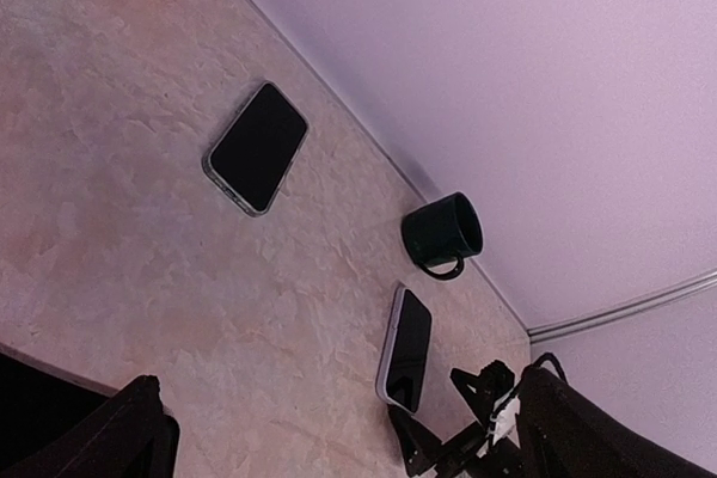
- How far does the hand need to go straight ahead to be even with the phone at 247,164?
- 286 millimetres along the approach axis.
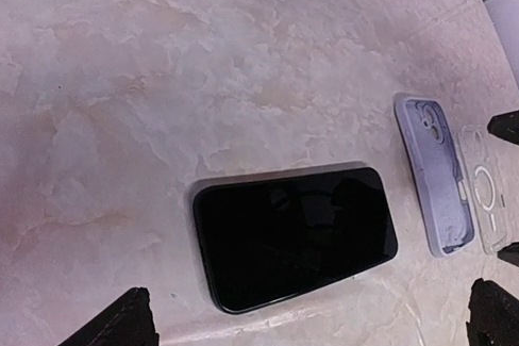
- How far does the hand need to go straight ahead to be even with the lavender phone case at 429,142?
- 247 millimetres along the approach axis.
